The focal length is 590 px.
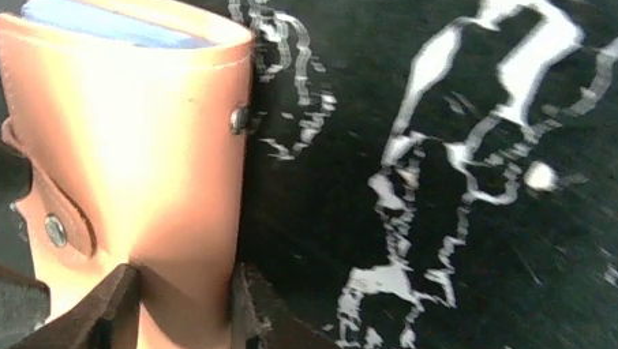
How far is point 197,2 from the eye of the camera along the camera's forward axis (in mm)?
129

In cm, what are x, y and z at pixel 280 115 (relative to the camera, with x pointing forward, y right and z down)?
(12.9, -0.7, -1.3)

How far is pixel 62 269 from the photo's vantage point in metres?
0.158

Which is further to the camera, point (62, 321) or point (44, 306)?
point (44, 306)

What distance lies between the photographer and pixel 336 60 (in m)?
0.119

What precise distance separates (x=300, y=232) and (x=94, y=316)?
5.4 centimetres

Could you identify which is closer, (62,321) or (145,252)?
(62,321)

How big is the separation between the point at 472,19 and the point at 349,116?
2.9cm

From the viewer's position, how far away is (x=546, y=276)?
11.4 cm

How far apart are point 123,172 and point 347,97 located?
0.169ft

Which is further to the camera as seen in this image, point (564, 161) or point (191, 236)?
point (191, 236)

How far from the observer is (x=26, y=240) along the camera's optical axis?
0.199 meters

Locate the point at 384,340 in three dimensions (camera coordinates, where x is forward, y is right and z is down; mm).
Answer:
(137, 16, 38)

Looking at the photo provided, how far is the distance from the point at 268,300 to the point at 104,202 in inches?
1.98

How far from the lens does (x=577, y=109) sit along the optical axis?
0.102 m

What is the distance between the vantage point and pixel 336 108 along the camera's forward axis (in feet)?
0.401

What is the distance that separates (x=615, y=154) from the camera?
10.2 cm

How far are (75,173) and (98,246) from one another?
0.064 ft

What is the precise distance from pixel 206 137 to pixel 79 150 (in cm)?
3.4

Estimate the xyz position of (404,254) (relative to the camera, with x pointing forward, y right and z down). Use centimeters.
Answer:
(12.6, 1.9, 1.7)

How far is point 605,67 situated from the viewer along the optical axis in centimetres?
9.8
